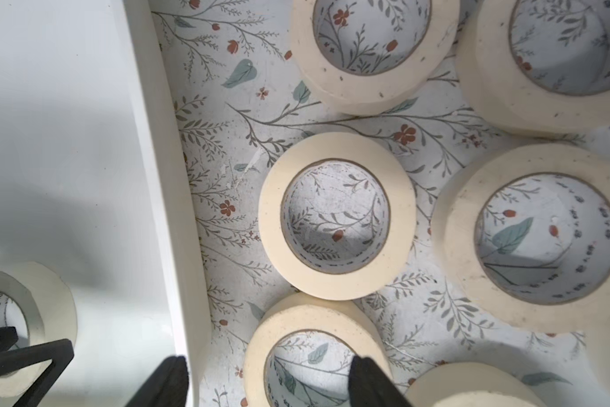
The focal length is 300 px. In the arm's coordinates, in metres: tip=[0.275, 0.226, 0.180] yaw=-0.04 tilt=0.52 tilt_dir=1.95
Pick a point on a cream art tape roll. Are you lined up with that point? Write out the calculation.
Cream art tape roll: at (543, 234)
Where the gripper would land: (314, 276)
Gap right in the image ≈ 0.169 m
Gap up in the image ≈ 0.033 m
Image right, in the arm's axes = (cos(yaw), sin(yaw)) = (cos(-0.04), sin(-0.04)) = (0.999, -0.040)
Image up, in the arm's axes = (-sin(yaw), cos(yaw)) = (0.040, 0.999)
Move = gap right × image right + gap up × image up = 0.169 × (0.999, -0.040) + 0.033 × (0.040, 0.999) = (0.170, 0.026) m
Target = tip + move = (0.275, 0.226) + (0.170, 0.026) = (0.445, 0.252) m
Length of the move = √(0.170² + 0.026²) = 0.172 m
Lined up (within 0.02 m)? 0.172 ≥ 0.02, so no
